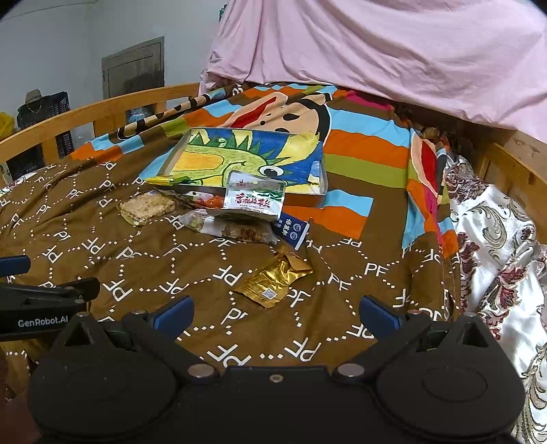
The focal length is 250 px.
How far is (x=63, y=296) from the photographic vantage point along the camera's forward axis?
11.9 centimetres

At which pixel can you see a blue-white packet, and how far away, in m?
(294, 232), 0.406 m

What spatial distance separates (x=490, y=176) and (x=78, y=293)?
91.2cm

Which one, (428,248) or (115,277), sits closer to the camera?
(115,277)

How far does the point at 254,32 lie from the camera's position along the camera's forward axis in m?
0.848

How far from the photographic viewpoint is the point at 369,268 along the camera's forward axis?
0.343 meters

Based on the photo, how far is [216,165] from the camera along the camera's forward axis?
57.8 cm

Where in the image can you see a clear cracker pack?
[147,206]

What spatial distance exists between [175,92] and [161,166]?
52.3 centimetres

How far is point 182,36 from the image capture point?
114.6cm

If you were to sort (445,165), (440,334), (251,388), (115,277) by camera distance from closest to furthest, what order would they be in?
(251,388), (440,334), (115,277), (445,165)

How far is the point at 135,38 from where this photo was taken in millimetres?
1258

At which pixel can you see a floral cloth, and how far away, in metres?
(495, 232), 0.317 metres

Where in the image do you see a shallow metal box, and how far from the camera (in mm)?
(323,181), 535 mm

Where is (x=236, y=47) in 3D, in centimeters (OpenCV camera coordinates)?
(-17.3, -79.2, 85.2)

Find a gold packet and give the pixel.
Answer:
(275, 278)

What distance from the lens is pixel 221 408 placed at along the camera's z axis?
0.043 m

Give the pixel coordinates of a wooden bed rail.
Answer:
(85, 112)

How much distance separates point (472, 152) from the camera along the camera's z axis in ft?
2.131

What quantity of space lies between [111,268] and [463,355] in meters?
0.360

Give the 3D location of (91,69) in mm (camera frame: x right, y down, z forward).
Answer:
(-1781, -1599, 1553)

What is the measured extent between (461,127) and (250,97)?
30.16 inches

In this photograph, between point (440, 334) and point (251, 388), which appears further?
point (440, 334)
